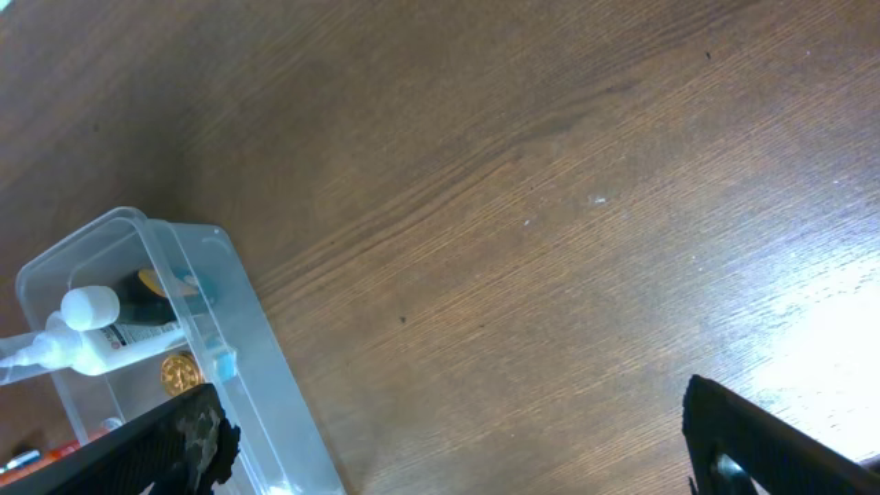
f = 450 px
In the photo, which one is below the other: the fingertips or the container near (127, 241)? the fingertips
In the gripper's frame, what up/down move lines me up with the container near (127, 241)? 6.9 centimetres down
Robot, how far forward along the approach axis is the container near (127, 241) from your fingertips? 24.2 centimetres
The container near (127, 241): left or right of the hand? left
